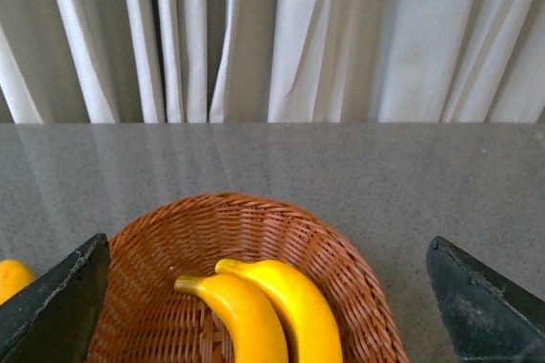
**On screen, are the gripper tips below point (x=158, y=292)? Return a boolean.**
False

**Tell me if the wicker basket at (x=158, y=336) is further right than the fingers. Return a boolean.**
False

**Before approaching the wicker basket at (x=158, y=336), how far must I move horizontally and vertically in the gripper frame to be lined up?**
0.074 metres to the left; 0.219 metres down

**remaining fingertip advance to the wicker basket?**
0.127 metres

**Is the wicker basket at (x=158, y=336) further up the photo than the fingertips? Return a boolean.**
False

